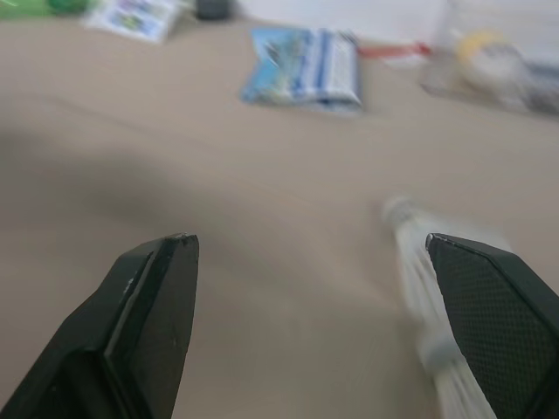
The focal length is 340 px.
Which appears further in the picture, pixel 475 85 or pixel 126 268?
pixel 475 85

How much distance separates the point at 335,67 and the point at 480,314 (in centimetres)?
37.9

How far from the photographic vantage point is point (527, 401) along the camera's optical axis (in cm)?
6.1

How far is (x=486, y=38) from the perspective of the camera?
1.226 ft

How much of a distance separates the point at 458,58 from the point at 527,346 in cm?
43.0

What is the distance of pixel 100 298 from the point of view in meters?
0.062

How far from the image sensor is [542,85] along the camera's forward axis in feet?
1.237

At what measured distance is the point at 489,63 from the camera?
384 millimetres

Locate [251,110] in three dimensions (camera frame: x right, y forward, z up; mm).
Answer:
(-31, 361, 106)

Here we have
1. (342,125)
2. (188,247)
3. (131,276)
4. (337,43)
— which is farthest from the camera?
(337,43)

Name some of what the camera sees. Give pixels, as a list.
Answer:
- shuttlecock (427,287)

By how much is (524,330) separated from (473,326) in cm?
1.7

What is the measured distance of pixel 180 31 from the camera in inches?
21.22

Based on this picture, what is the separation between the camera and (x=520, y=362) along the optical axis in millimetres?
63

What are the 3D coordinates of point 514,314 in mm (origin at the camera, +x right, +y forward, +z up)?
(45, 65, -20)

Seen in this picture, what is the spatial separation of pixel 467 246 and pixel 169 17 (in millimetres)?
584

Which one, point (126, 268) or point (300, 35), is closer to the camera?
point (126, 268)

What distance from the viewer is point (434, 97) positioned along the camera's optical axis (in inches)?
15.79
